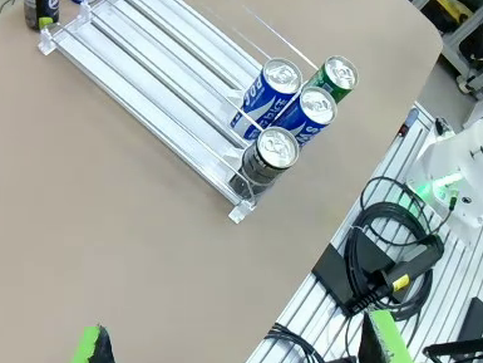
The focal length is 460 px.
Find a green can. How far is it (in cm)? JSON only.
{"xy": [336, 75], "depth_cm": 55.9}
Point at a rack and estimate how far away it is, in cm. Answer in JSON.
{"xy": [142, 42], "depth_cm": 65.6}
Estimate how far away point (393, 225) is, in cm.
86.8
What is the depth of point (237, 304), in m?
0.575
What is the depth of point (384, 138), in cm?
74.0
